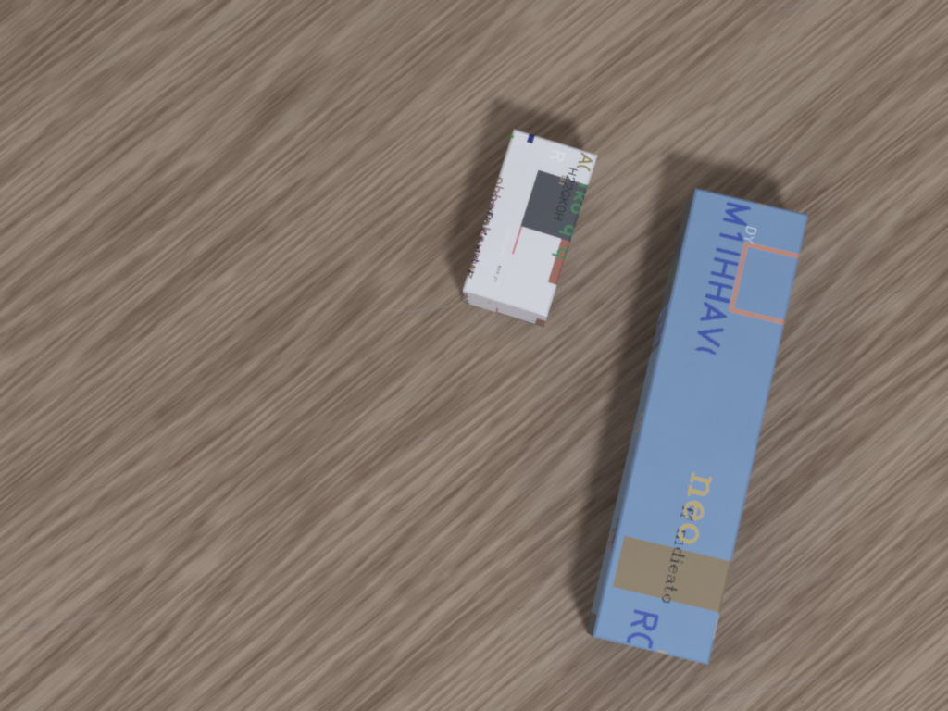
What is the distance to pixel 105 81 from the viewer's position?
2.433ft

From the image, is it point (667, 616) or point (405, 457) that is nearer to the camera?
point (667, 616)

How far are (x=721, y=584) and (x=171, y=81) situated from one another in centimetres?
29.7

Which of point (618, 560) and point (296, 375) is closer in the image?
point (618, 560)

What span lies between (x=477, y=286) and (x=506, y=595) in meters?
0.123

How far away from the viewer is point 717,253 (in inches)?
27.36

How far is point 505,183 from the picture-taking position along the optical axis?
702 millimetres

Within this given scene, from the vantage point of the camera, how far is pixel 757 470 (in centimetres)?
72.5

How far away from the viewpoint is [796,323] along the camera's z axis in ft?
2.398

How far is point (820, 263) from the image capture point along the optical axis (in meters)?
0.734

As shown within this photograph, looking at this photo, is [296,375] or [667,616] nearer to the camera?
[667,616]

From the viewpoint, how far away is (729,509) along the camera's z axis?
2.245 feet

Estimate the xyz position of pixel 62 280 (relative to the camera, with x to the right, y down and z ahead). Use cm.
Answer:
(-16.5, -3.0, 73.3)

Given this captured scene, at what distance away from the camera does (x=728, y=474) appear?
686 millimetres

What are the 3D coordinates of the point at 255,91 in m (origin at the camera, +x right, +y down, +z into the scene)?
(-0.088, -0.107, 0.741)

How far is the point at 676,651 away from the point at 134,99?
1.008ft

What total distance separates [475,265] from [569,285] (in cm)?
5.1

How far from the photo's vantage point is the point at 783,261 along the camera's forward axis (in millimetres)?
695

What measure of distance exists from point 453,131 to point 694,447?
0.536ft

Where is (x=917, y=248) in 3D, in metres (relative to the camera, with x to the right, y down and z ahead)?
(0.178, -0.043, 0.734)

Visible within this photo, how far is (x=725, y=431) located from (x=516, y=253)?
104mm
